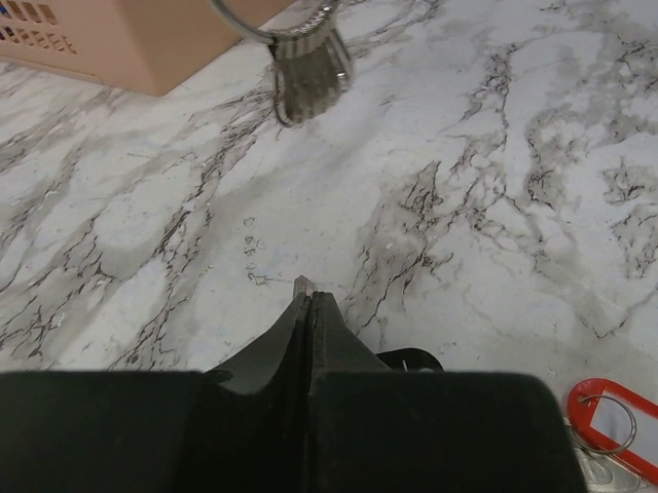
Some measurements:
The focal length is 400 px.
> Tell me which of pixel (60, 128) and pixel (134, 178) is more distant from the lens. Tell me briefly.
Pixel (60, 128), by depth.
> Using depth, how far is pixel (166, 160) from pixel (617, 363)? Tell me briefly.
23.8 cm
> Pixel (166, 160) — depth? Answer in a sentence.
The depth is 23.7 cm.
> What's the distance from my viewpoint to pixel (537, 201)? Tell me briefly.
Estimated at 18.3 cm.
